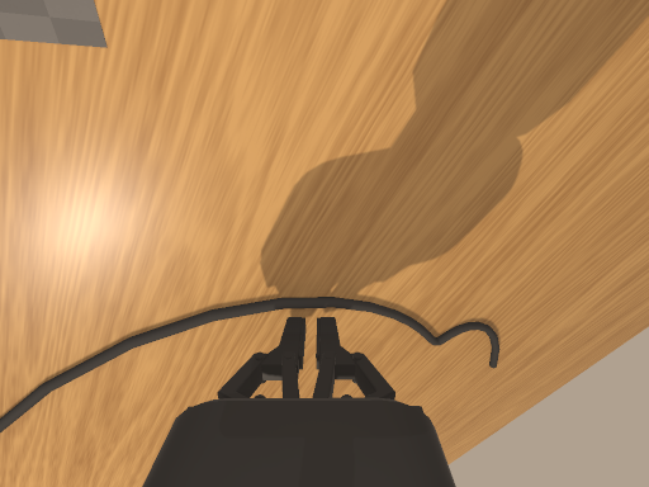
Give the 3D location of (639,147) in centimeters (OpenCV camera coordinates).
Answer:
(19.3, -5.9, 17.5)

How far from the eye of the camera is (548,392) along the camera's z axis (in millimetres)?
403

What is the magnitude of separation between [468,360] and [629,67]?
25.0 centimetres

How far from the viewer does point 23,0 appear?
0.083 meters

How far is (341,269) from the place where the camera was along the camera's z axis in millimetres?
174

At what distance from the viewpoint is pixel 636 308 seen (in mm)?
311

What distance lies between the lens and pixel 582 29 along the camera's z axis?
126mm

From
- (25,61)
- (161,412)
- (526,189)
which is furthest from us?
(161,412)

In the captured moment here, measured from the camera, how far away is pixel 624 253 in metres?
0.240

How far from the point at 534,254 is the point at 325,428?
201 millimetres

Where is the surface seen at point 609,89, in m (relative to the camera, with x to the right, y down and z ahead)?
(0.146, -0.079, 0.147)

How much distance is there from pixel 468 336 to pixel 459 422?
211 millimetres

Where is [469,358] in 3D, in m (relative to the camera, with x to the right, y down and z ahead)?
(0.144, 0.114, 0.284)

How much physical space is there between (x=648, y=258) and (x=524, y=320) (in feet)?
0.389

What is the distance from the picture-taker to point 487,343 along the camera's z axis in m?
0.274

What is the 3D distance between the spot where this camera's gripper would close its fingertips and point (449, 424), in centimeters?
32.3

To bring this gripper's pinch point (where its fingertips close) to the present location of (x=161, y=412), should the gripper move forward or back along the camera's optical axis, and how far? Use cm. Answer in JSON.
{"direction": "forward", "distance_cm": 3.0}

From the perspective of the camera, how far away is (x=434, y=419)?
356mm

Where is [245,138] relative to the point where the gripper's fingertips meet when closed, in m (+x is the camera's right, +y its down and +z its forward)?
(-0.025, -0.096, -0.066)

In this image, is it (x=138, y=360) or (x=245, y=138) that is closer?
(x=245, y=138)

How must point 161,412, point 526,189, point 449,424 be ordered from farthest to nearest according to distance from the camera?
point 449,424 > point 161,412 > point 526,189

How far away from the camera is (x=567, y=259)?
0.225m

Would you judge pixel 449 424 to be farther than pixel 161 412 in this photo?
Yes

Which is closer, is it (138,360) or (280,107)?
(280,107)

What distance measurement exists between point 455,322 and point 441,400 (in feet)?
0.476

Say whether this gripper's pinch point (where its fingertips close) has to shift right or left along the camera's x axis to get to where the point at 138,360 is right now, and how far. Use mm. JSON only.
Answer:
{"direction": "left", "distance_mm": 107}

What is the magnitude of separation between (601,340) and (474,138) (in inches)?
14.17
